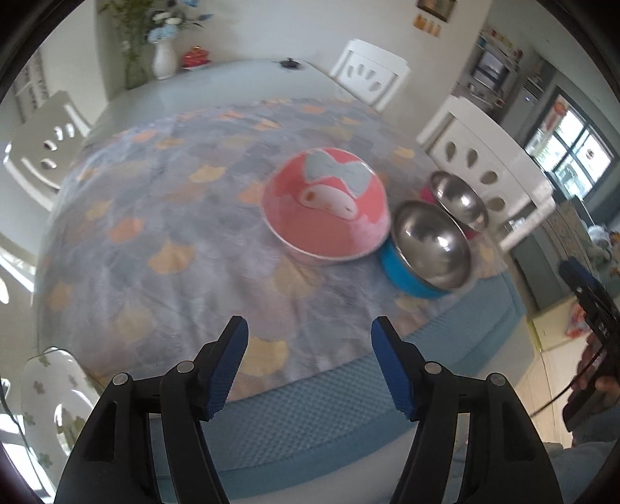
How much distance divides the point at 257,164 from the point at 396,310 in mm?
272

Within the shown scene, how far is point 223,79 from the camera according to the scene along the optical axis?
0.52m

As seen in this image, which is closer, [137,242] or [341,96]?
[137,242]

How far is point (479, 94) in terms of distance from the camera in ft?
7.38

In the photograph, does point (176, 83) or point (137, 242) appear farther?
point (176, 83)

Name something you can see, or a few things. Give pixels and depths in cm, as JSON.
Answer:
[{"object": "pink bowl", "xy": [326, 221], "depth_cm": 28.0}, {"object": "grey cloth", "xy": [155, 217], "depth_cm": 25.4}, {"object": "bench", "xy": [310, 407], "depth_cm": 18.5}]

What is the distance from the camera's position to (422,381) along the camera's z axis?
6.8cm

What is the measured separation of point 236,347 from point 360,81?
879 mm

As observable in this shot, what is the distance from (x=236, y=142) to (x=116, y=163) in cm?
23.0

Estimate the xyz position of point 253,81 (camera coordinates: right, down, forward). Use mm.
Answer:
(-152, -502, 525)

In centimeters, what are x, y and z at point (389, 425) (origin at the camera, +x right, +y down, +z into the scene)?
(8.0, 16.0, 18.2)

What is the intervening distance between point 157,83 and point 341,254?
826 mm

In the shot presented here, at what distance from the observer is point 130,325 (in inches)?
7.37

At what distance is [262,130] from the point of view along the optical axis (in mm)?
378

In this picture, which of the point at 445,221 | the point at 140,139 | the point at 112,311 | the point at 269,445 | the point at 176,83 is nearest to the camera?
the point at 269,445

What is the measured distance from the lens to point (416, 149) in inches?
17.17

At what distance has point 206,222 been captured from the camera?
0.26 meters

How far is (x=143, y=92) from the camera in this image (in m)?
0.46
